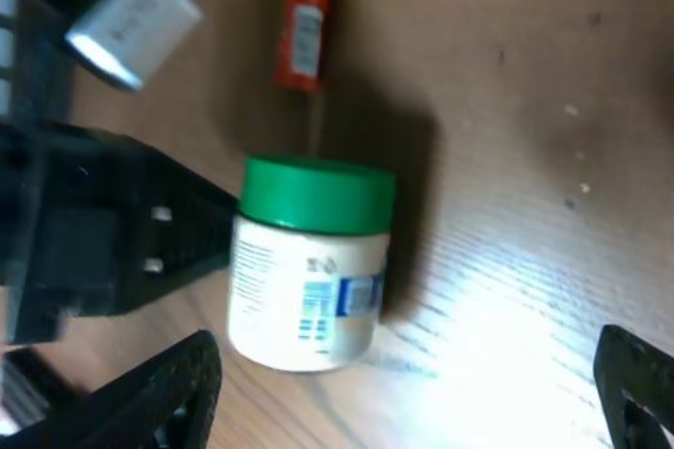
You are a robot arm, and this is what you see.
If this image were a map with north pointing down, which of the barcode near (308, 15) or the green ribbed lid would lie further north?
a. the green ribbed lid
b. the barcode
a. the green ribbed lid
For a loop over y counting down from height-1 in top-left-origin pixel coordinates, which is reached first, the green ribbed lid or the barcode?
a. the barcode
b. the green ribbed lid
b. the green ribbed lid
